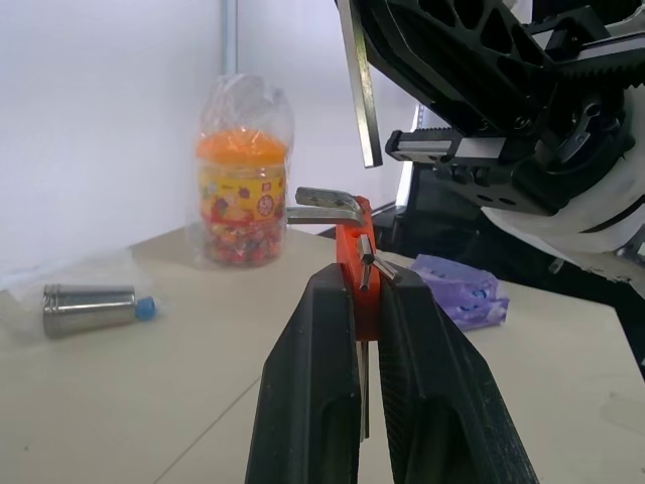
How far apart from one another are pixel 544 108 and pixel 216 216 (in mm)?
553

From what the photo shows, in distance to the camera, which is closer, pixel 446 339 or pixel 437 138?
pixel 446 339

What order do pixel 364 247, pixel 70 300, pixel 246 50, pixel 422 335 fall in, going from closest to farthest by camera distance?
pixel 422 335 → pixel 364 247 → pixel 70 300 → pixel 246 50

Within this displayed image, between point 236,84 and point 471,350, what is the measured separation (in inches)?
24.24

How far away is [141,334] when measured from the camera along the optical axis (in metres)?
0.460

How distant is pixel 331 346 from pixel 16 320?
545 mm

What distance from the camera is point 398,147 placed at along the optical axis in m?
0.162

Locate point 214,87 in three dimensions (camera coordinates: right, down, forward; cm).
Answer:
(-17.1, -23.9, 61.1)

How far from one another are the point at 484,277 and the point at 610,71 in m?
0.500

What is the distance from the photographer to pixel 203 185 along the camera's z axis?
60.8 cm

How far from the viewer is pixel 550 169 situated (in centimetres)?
12.0

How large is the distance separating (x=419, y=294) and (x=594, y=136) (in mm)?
83

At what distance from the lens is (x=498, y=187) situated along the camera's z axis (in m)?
0.120

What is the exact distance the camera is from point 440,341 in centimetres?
6.7

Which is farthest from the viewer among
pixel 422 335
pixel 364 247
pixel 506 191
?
pixel 506 191

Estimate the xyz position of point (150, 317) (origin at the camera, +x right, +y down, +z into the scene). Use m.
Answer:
(-0.213, 0.092, 0.482)

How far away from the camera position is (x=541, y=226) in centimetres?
14.7

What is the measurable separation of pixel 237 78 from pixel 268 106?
6.5 centimetres

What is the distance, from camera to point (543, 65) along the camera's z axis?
0.107 metres

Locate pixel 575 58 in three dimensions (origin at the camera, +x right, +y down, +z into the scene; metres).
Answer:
(0.069, -0.050, 0.108)

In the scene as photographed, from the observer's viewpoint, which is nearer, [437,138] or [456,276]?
[437,138]

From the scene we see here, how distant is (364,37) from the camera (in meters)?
0.089

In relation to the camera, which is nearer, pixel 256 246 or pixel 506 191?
pixel 506 191
